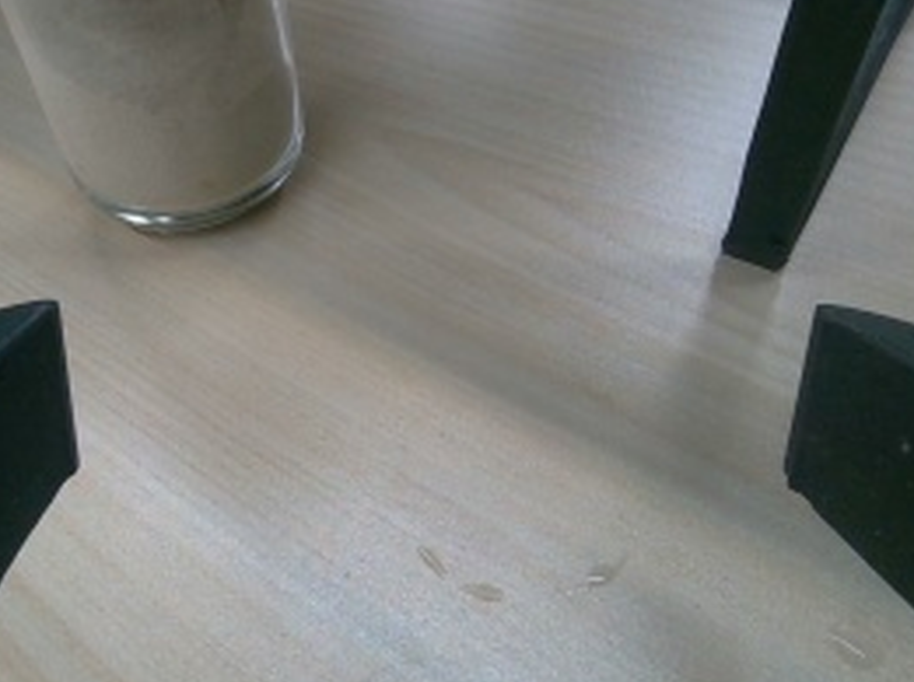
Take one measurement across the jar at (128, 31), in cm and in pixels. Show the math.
Actual size ≈ 5.2 cm
Edges: (18, 49), (280, 8)
Size in pixels = √((280 − 18)² + (49 − 8)²) = 265 px
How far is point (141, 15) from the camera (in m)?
0.136
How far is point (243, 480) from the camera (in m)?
0.127
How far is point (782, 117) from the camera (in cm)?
12.6
